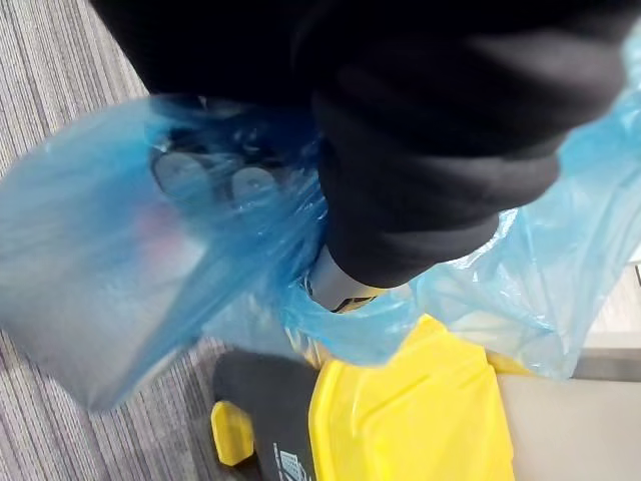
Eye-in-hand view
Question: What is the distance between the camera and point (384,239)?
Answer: Approximately 0.086 m.

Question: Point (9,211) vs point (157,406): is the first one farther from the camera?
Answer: nope

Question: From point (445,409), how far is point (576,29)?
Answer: Close to 0.399 m.

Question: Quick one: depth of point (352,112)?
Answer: Depth: 0.066 m.

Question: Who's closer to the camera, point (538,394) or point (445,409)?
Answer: That would be point (445,409).

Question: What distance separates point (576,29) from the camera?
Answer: It's 0.048 m away.

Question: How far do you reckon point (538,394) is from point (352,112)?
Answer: About 0.553 m, straight-line.

